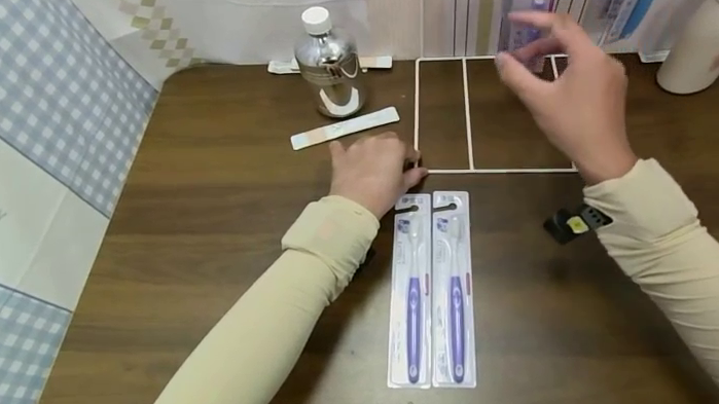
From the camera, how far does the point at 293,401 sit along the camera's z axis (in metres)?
0.488

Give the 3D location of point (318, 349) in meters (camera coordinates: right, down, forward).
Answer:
(-0.040, 0.162, 0.508)

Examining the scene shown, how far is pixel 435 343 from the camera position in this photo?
0.490 m

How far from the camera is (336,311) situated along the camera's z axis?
0.528 metres

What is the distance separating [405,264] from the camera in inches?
21.09

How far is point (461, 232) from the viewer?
0.543 m

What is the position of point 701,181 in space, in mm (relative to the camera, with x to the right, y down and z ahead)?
(395, -25, 535)

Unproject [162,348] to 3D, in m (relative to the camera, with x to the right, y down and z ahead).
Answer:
(-0.197, 0.163, 0.532)

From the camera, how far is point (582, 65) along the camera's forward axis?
0.360m

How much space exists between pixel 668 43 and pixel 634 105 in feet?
0.367

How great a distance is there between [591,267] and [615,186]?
0.607ft

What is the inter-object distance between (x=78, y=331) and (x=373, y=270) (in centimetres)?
31.8

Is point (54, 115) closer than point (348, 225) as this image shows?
No

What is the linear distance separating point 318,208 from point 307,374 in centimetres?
18.3

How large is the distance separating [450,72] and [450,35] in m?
0.055

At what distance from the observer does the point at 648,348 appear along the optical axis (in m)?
0.465

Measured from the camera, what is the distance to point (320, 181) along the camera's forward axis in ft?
2.002

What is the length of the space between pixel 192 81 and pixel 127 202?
22.5cm

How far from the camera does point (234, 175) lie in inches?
24.88

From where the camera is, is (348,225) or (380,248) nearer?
(348,225)

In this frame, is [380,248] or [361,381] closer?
[361,381]
